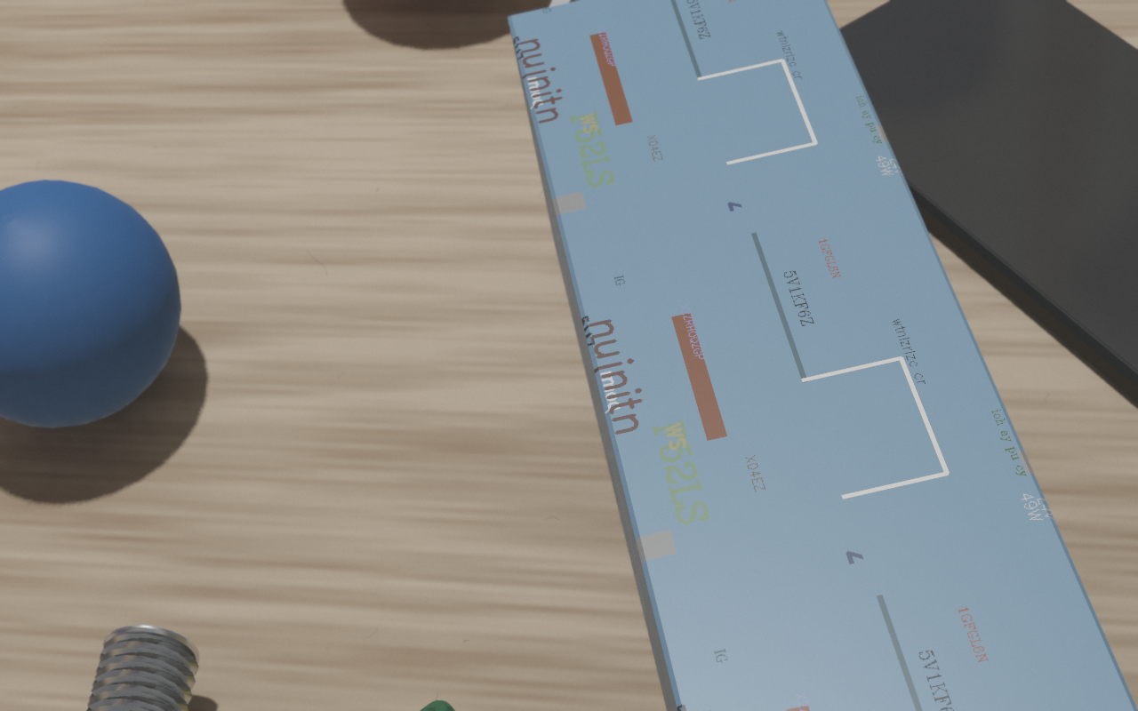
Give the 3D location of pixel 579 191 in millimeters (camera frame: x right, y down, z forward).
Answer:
(2, -32, 346)

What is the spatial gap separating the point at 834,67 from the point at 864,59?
3.95 inches

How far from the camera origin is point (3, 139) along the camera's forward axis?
1.621 ft

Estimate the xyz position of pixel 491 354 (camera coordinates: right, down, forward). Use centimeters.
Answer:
(-1.8, 0.0, 41.9)

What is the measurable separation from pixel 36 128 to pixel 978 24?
0.257 m

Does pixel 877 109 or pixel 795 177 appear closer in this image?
pixel 795 177

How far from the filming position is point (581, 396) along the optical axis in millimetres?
407

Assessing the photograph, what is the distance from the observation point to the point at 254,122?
48.4 centimetres

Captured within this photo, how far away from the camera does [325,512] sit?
15.60 inches

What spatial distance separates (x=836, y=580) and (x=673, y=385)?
49 mm

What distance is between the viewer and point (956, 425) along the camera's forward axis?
0.979 ft

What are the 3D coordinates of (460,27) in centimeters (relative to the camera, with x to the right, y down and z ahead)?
(-3.0, -9.2, 49.8)

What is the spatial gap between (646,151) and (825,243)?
0.043m

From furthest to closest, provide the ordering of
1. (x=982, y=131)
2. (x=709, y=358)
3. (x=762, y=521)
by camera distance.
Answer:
(x=982, y=131)
(x=709, y=358)
(x=762, y=521)

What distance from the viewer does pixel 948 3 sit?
1.524 feet

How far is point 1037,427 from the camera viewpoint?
0.385m

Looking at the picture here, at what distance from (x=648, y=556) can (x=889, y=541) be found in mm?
39

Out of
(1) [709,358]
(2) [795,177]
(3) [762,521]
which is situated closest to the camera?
(3) [762,521]

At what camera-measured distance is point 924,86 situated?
1.462ft

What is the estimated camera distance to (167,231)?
461mm

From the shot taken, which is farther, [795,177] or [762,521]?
[795,177]

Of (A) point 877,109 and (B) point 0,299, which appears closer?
(B) point 0,299

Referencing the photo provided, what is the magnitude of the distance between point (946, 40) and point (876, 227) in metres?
0.144
